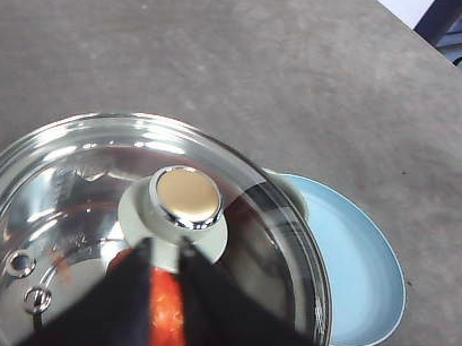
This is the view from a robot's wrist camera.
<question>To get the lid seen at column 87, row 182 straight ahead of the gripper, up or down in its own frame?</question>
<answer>down</answer>
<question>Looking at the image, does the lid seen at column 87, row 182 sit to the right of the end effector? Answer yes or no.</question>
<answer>no</answer>
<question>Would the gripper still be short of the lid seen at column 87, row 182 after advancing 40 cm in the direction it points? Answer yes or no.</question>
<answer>no</answer>
